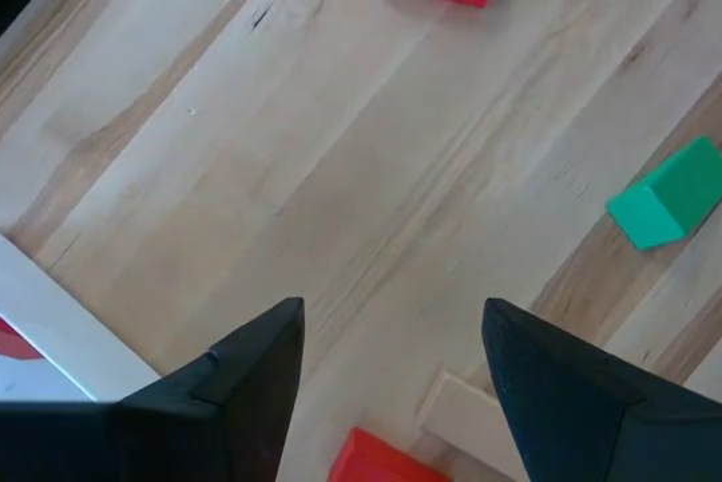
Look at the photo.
Of the two ends of the x-interval covering the wood block @ (x=460, y=414) and the green block @ (x=666, y=202), which, left or right, is set by the wood block @ (x=460, y=414)? -> left
Seen from the camera, is the motion right or left when the hand shifts sideways from where the green block @ (x=666, y=202) is to where the wood block @ (x=460, y=414) is? -> left
With y growing downward, would a filter keeping objects whose y is smaller than the y of the red block @ (x=372, y=462) keep the green block @ (x=666, y=202)? -> yes
